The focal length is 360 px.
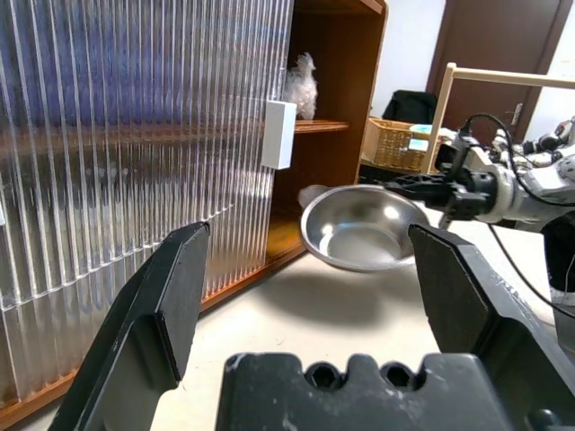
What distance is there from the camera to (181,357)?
7.9 cm

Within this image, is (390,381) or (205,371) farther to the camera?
(205,371)

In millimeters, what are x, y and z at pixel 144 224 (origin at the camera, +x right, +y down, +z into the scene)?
(-101, 5, 250)

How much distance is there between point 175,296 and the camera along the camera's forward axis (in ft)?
0.253

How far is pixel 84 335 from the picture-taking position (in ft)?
0.765

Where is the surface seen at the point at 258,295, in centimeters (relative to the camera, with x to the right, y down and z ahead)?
(-2.9, 7.8, 35.1)

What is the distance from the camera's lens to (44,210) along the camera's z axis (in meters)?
0.193

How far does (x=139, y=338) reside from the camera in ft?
0.222

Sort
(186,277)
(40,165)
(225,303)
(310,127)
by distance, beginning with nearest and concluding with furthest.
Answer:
(186,277), (40,165), (225,303), (310,127)

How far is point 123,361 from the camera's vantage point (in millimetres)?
63

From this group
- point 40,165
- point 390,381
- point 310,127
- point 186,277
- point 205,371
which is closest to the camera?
point 390,381

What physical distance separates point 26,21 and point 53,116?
0.142ft

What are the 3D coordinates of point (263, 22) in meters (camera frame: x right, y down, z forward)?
(-0.020, -0.164, 0.298)

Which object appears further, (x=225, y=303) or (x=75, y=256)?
(x=225, y=303)

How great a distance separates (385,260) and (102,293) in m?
0.258

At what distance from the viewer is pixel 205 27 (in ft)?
0.820

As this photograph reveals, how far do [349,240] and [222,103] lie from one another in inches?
7.81

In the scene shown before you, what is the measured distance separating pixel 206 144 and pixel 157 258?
0.695 ft

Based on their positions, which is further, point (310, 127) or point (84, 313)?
point (310, 127)

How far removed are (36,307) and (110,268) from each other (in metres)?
0.046

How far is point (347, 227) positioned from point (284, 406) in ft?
1.170

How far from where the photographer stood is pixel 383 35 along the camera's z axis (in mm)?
476

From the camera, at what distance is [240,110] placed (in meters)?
0.302
